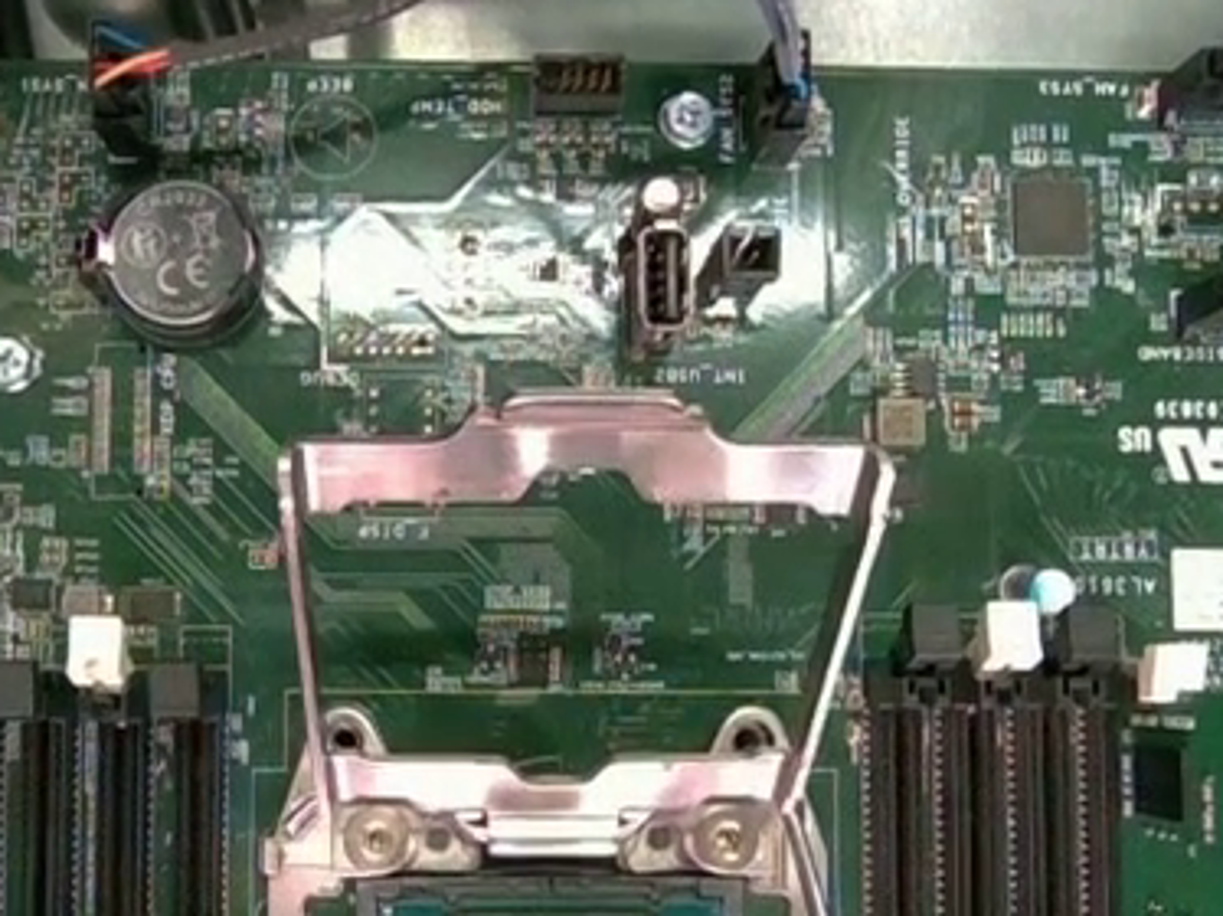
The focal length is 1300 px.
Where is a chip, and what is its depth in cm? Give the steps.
Location: (1051, 207)
Endpoints: (1051, 175), (1051, 256)
Size in the image = 256 - 175 = 81 px
Real size ~ 1.2 cm
Depth = focal length * real size / size in the image = 1300 * 1.2 / 81 = 19.3 cm
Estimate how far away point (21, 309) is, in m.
0.18
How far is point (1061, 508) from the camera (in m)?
0.18
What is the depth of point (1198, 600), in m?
0.18
